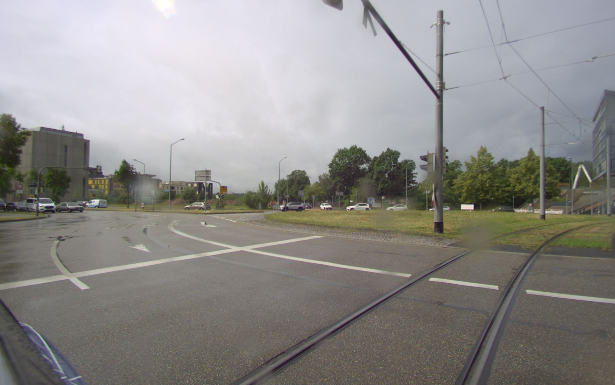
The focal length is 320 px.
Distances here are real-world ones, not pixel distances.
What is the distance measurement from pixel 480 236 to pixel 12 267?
1469 centimetres

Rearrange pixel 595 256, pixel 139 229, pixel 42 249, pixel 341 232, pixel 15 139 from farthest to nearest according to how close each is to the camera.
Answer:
pixel 15 139 > pixel 139 229 > pixel 341 232 > pixel 42 249 > pixel 595 256

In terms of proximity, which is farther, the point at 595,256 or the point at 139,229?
the point at 139,229

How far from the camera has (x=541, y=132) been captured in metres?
24.8

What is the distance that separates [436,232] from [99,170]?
42.5 metres

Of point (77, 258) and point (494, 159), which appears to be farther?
point (494, 159)

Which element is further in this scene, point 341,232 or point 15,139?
point 15,139

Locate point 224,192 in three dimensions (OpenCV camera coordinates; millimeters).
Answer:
(-15285, 140, 62459)

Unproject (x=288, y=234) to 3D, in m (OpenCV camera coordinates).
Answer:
(-0.64, 1.86, 14.13)

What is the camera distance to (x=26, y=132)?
26421 mm

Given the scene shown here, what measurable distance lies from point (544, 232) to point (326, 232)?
1034cm

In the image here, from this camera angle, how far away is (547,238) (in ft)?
41.5

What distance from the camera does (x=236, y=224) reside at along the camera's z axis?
21.4 m

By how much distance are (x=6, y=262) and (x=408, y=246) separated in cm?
1110

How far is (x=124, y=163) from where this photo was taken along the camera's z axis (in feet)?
233

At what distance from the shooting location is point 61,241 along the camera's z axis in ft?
39.4

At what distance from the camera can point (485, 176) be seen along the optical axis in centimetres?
6380

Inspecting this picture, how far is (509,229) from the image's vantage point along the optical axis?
16318mm

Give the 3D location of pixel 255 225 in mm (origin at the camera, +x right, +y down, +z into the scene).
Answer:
(-2827, 2004, 19180)

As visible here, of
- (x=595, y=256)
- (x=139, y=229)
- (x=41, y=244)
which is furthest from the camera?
(x=139, y=229)

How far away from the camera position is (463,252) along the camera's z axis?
364 inches

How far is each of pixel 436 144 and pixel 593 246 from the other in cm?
571

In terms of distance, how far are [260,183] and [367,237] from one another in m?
59.9
